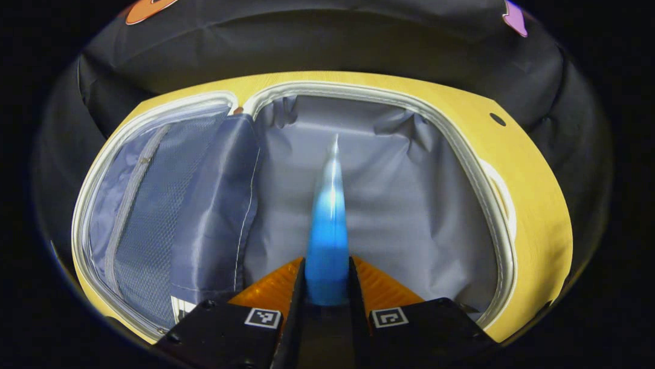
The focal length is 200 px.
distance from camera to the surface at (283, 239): 15.4 centimetres
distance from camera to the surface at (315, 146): 21.4 centimetres
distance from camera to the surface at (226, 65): 31.0 centimetres
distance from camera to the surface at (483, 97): 40.6 centimetres
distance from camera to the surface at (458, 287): 12.1 centimetres
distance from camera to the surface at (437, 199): 17.1 centimetres
